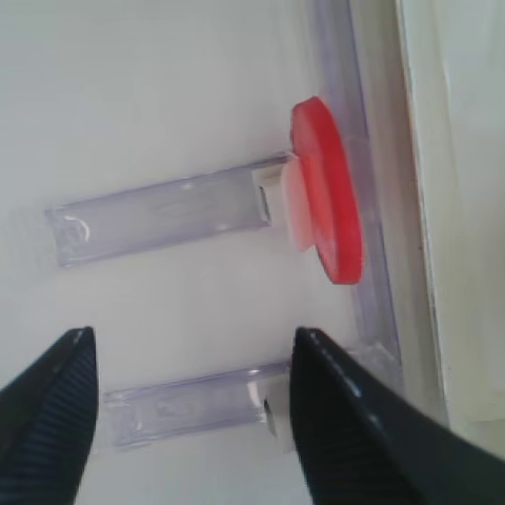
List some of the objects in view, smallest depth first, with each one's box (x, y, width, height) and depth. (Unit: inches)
red plastic disc: [291, 97, 71, 187]; 7.5 in
clear plastic tube: [45, 156, 240, 111]; 10.7 in
clear plastic tube: [102, 363, 185, 86]; 12.0 in

